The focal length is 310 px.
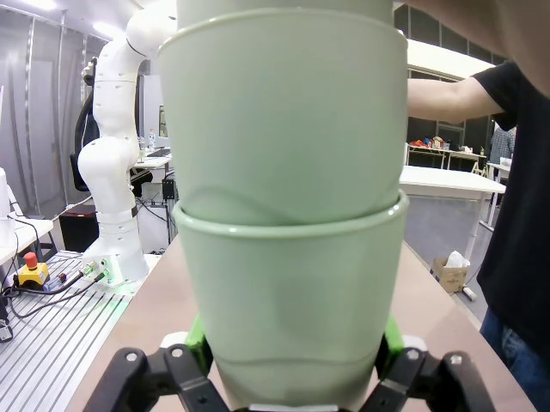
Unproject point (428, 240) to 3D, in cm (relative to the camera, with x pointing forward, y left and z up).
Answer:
(316.8, -172.8, -26.6)

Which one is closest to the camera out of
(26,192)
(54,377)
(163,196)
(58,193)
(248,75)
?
(248,75)

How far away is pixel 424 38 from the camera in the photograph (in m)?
4.591

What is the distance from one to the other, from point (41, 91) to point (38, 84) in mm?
110

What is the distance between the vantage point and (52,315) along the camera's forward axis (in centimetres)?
61.3

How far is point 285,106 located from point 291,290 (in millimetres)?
44

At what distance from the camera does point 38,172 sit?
293.6cm

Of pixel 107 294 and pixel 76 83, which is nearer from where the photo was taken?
pixel 107 294

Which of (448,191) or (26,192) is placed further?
(26,192)

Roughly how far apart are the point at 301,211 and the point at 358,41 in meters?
0.041

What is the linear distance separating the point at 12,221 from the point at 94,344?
0.534 m

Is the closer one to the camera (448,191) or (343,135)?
(343,135)

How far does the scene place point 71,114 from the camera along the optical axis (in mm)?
3490

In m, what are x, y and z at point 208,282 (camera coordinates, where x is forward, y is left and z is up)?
(0.084, 0.019, -0.018)

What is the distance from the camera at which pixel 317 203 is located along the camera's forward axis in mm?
70

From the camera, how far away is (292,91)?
6.1 cm

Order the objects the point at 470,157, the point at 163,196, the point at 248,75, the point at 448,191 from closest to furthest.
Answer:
the point at 248,75 → the point at 448,191 → the point at 163,196 → the point at 470,157

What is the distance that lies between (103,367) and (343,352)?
1.313 ft

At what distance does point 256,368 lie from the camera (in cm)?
8.9

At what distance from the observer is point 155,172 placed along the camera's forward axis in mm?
2464

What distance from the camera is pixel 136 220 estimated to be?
79.3cm

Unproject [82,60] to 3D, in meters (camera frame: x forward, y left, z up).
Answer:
(3.428, 2.761, 2.258)

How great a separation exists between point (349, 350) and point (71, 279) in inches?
36.16
